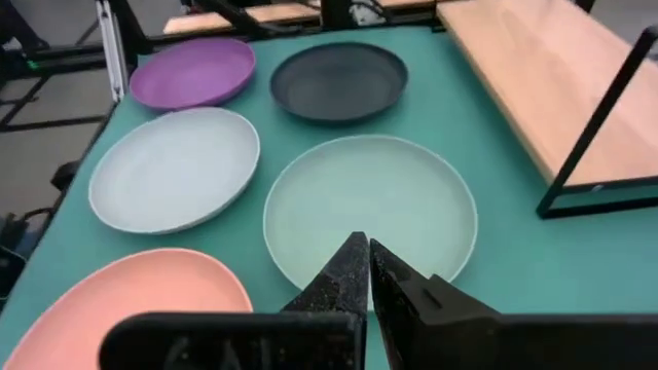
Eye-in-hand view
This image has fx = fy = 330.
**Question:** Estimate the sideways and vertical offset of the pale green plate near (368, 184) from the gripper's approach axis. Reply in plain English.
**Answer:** The alignment correction needed for the pale green plate near (368, 184) in gripper coordinates is 1.1 in to the right and 2.6 in down.

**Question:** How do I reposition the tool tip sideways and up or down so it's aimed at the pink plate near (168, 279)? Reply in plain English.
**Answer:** For a straight-on approach to the pink plate near (168, 279), shift the end effector 6.2 in to the left and 5.0 in down.

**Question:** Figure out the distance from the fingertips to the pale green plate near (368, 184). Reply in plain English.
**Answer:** Measured at the fingertips, my distance to the pale green plate near (368, 184) is 9.8 in.

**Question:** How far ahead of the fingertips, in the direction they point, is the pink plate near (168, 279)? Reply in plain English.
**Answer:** The remaining forward travel before the fingers are even with the pink plate near (168, 279) is 6.1 in.

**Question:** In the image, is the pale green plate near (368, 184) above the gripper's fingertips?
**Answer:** Yes.

